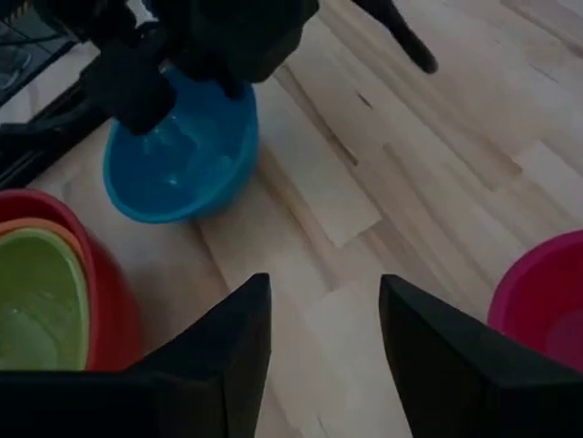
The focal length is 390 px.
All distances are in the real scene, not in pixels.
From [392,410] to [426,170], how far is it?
0.169 metres

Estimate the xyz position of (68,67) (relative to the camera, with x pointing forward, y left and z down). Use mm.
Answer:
(543, 311, -211)

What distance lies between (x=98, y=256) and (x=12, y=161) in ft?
1.017

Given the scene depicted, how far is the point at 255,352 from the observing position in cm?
7.9

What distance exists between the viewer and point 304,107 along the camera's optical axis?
36.6 centimetres

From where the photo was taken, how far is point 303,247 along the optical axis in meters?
0.315

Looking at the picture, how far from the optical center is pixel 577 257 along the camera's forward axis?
0.668 feet

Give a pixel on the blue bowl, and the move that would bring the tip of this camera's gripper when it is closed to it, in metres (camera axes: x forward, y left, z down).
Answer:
[182,159], offset (0.255, 0.111, -0.073)

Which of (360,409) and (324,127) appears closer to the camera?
(360,409)

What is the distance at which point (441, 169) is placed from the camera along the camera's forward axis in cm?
29.4

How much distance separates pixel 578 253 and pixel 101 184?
17.16 inches

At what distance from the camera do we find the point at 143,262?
37.3 centimetres

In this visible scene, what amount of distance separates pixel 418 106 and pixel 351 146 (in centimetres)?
6.2

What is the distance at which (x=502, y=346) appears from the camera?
0.213 ft

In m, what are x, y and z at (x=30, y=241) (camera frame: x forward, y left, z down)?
(0.305, 0.205, 0.018)

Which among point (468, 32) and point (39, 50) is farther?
point (39, 50)

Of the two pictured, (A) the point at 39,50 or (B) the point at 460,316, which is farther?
(A) the point at 39,50

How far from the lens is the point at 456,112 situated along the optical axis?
1.005 ft
